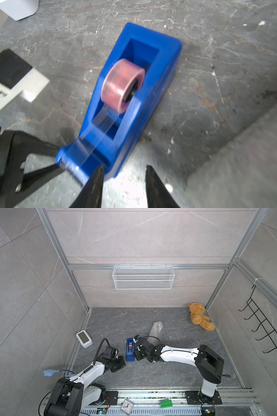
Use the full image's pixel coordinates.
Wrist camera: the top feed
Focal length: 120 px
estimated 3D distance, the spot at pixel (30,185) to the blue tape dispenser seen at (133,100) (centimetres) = 15.5
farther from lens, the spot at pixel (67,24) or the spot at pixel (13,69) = spot at pixel (67,24)
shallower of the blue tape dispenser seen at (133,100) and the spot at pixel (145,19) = blue tape dispenser seen at (133,100)
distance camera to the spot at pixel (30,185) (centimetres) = 12.4
